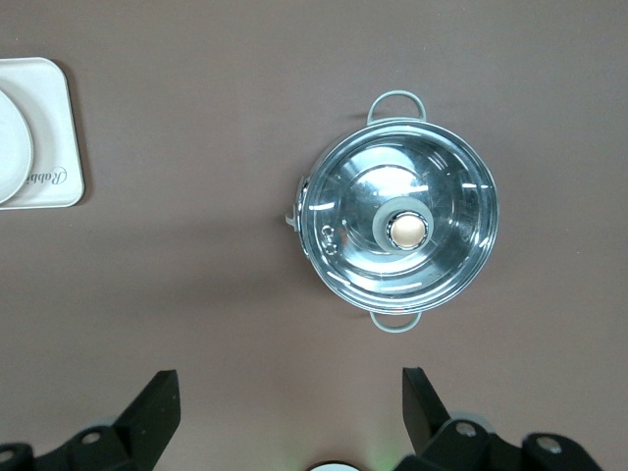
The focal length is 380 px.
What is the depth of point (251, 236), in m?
0.603
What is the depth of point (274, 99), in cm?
55.9
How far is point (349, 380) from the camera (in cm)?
64.9
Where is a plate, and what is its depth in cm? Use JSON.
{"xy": [16, 142], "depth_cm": 57.8}
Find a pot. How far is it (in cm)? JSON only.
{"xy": [395, 216], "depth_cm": 41.9}
